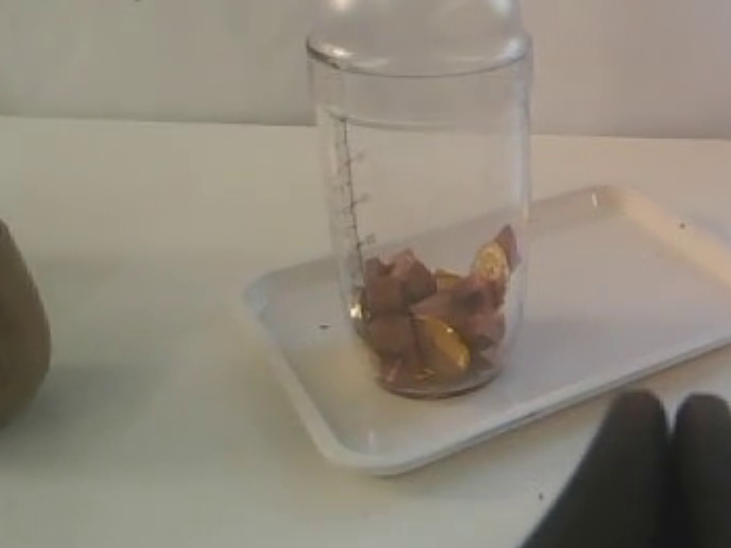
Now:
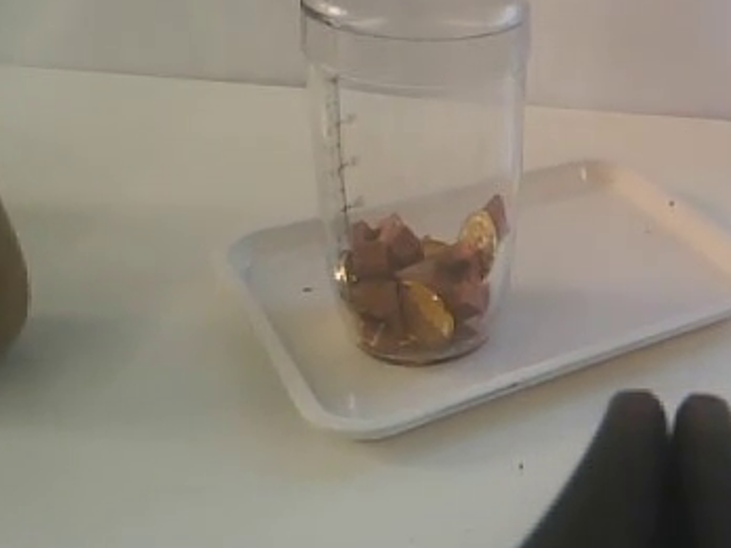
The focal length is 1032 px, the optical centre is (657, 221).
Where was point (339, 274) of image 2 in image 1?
[354, 310]
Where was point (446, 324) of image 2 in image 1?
[462, 356]
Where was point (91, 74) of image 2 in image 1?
[106, 121]
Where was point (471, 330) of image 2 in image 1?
[487, 361]
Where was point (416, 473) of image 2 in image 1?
[437, 507]
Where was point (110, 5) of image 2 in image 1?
[122, 52]
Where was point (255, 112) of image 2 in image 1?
[268, 152]
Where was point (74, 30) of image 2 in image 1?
[88, 79]
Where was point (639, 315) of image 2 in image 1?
[654, 340]
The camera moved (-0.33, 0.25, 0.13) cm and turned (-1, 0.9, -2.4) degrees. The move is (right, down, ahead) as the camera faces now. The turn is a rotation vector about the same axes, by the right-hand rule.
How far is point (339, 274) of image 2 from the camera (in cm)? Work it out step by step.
In image 1: (354, 310)
Lens distortion: small
Corrected for the turn = (354, 310) rotated by (1, -0.9, 2.4) degrees = (334, 279)
Shift in x = 334 - 339 = -5 px, too small to triangulate
Depth ≈ 44.8 cm
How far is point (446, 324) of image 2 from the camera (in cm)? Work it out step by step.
In image 1: (462, 356)
Lens distortion: small
Corrected for the turn = (462, 356) rotated by (1, -0.9, 2.4) degrees = (440, 329)
Shift in x = 440 - 446 = -6 px, too small to triangulate
Depth ≈ 44.9 cm
